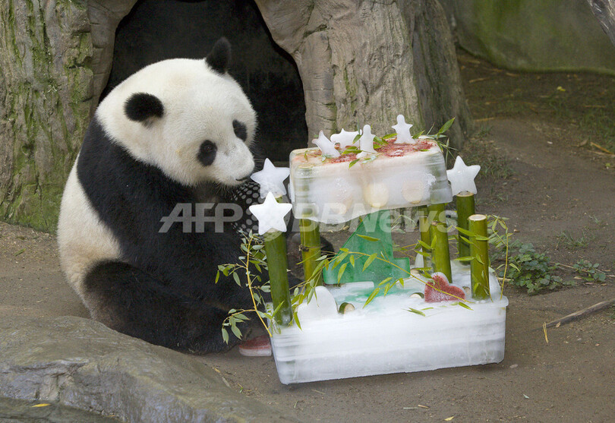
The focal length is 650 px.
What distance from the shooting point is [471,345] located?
9.14 feet

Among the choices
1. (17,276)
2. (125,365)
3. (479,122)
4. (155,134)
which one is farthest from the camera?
(479,122)

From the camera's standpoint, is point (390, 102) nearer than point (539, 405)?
No

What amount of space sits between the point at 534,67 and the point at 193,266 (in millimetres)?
7022

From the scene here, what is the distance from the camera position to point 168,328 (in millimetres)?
3381

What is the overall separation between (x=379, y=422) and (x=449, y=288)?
0.64 m

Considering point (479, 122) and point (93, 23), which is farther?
point (479, 122)

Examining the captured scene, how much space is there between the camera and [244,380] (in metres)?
2.99

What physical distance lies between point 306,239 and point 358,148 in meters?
0.44

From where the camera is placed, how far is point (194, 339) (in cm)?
338

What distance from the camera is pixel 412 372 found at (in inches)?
114

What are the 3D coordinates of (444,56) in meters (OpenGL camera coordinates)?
(1.15, 1.30, -5.49)

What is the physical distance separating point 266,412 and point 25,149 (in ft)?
11.1

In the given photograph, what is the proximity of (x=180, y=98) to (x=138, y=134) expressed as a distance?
28cm

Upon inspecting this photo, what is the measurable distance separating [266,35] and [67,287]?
3257mm

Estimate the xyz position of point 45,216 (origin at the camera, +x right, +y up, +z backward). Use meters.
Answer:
(-1.95, -0.04, -4.85)

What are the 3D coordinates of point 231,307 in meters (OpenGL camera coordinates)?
(-0.40, -0.51, -3.46)

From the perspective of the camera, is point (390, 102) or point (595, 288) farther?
point (390, 102)

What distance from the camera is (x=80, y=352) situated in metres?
2.56

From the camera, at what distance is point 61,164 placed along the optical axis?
475 cm

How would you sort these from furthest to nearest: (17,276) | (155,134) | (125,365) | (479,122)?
1. (479,122)
2. (17,276)
3. (155,134)
4. (125,365)

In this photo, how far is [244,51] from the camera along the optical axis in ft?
20.8

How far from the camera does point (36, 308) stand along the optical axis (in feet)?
12.2
